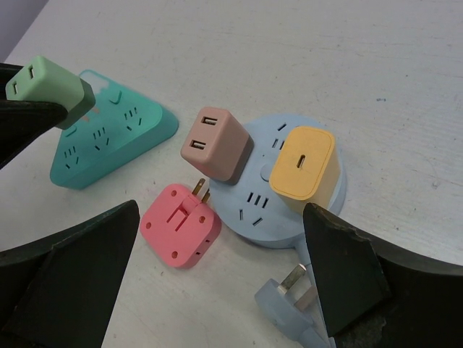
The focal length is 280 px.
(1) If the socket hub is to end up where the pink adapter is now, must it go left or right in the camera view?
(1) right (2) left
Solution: 2
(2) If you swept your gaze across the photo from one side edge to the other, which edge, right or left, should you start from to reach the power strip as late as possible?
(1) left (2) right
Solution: 2
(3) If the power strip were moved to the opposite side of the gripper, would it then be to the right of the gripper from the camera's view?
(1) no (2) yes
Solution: 2
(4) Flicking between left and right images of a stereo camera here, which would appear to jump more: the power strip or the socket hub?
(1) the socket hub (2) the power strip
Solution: 1
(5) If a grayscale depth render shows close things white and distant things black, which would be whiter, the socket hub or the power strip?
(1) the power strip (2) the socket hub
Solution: 2
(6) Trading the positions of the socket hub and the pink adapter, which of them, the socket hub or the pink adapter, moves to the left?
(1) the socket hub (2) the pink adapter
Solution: 1
